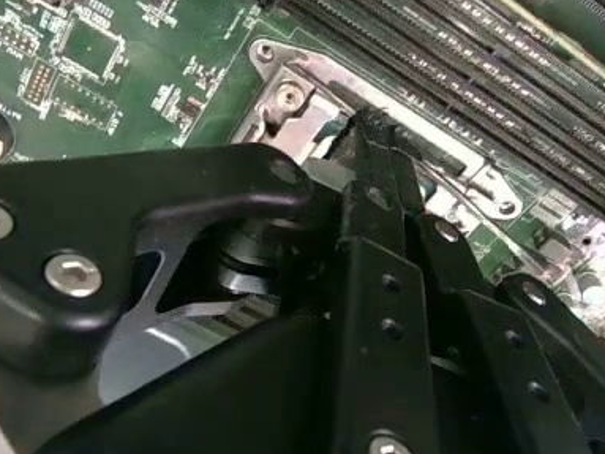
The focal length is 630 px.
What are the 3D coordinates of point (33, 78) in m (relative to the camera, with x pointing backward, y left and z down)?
(-0.198, 0.085, -0.047)

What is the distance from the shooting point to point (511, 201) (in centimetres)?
20.4

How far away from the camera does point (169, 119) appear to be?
0.201m

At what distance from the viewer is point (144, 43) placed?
0.615ft

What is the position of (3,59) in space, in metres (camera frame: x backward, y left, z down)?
(-0.196, 0.093, -0.052)

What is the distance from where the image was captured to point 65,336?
6.8 cm

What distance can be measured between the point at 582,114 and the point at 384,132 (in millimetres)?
71

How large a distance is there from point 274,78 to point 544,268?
0.378ft

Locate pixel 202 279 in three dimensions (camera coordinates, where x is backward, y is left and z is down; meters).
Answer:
(-0.109, 0.017, 0.009)

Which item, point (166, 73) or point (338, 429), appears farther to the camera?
point (166, 73)

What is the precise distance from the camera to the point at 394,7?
17.0 cm

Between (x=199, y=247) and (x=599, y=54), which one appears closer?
(x=199, y=247)

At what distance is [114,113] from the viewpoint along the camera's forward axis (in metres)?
0.203

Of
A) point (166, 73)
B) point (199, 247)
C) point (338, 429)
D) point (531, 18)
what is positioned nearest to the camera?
point (338, 429)

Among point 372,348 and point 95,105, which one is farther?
point 95,105

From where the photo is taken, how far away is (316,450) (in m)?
0.067

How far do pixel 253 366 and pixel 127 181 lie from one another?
0.032 metres

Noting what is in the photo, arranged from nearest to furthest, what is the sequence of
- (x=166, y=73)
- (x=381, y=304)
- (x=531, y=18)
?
1. (x=381, y=304)
2. (x=531, y=18)
3. (x=166, y=73)

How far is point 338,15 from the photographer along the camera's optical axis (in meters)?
0.174

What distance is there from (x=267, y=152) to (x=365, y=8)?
78 millimetres

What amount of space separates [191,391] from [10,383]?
0.063 feet

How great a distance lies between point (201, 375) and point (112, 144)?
15.3 centimetres

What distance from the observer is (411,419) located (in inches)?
2.78
